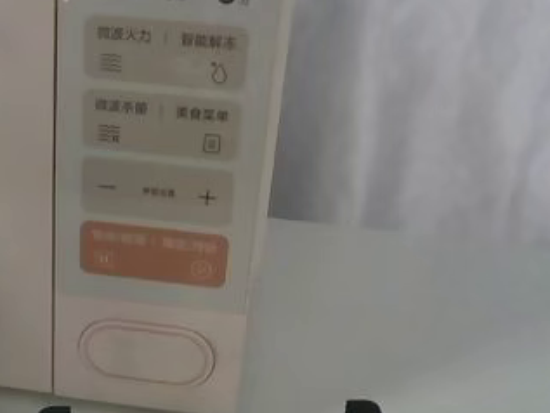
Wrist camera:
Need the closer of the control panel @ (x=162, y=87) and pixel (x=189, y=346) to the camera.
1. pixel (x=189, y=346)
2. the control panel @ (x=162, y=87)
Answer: 2.
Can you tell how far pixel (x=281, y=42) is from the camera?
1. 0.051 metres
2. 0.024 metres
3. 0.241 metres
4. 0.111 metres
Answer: 3.
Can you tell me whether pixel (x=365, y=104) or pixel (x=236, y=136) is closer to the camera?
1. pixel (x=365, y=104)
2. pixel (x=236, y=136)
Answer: 2.
